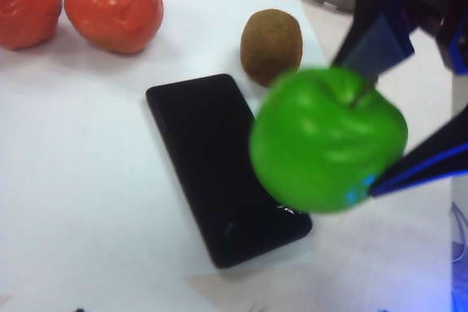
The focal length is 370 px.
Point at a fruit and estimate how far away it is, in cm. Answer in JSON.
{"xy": [327, 133], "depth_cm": 17.5}
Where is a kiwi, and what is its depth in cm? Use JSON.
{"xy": [272, 38], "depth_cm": 32.2}
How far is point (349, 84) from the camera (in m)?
0.194
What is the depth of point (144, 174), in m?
0.286
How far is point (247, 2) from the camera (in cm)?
42.3
